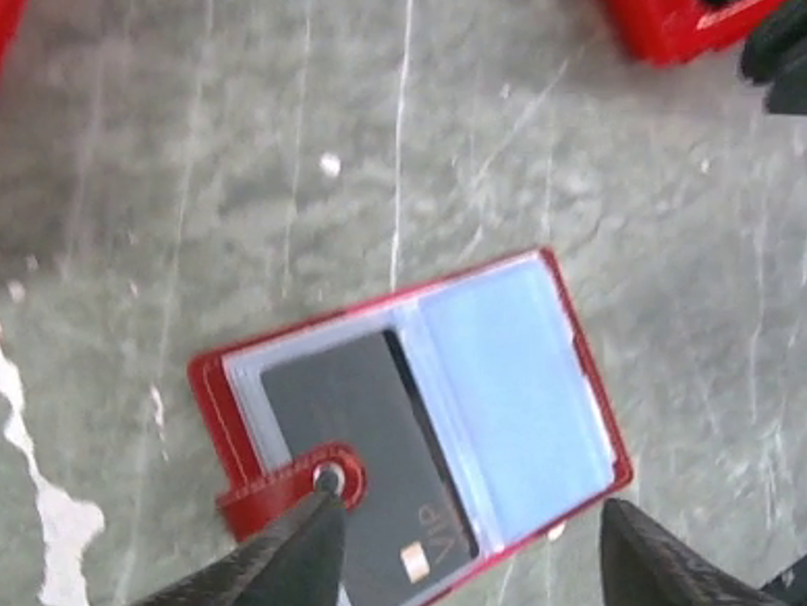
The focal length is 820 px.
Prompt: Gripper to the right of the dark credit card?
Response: yes

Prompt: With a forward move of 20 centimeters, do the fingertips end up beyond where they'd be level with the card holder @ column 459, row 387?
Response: yes

